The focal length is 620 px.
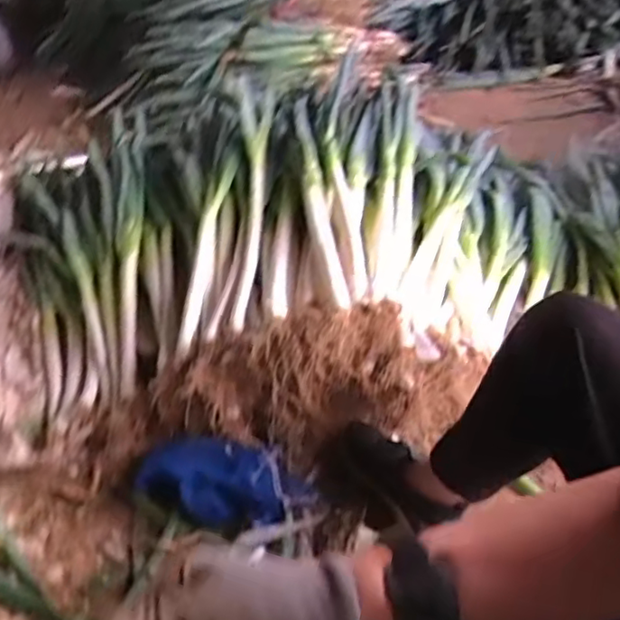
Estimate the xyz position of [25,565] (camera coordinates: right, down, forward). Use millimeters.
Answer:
(-371, 333, 805)

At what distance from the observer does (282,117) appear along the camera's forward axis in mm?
1374

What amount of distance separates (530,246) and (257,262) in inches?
22.61

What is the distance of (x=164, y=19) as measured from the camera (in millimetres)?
2089

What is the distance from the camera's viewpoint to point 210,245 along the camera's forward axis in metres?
1.132

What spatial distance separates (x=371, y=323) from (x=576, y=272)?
0.586 metres

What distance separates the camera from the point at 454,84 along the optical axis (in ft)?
6.604

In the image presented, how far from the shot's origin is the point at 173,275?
1.172 m

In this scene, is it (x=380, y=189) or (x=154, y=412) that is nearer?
(x=154, y=412)

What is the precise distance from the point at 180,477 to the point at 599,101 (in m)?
1.680

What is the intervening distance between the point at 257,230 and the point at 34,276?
54.7 centimetres

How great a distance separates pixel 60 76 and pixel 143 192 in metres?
1.448

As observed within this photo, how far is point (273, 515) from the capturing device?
2.873 ft

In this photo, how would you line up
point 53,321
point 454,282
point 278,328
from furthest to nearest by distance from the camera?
point 53,321 → point 454,282 → point 278,328

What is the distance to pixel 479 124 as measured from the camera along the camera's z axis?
2.169 metres

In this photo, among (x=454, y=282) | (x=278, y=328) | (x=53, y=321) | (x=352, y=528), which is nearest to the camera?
(x=352, y=528)

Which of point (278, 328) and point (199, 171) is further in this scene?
point (199, 171)

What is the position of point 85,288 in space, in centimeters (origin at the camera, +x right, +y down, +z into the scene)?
(-44.8, -4.3, 123.6)

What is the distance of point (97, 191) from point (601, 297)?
1.094 m

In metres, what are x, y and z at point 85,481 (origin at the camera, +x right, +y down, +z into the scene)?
(-0.363, 0.277, 0.999)

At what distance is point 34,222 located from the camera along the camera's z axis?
1.374 m

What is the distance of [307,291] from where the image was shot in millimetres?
962

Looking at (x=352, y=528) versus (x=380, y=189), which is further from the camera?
(x=380, y=189)
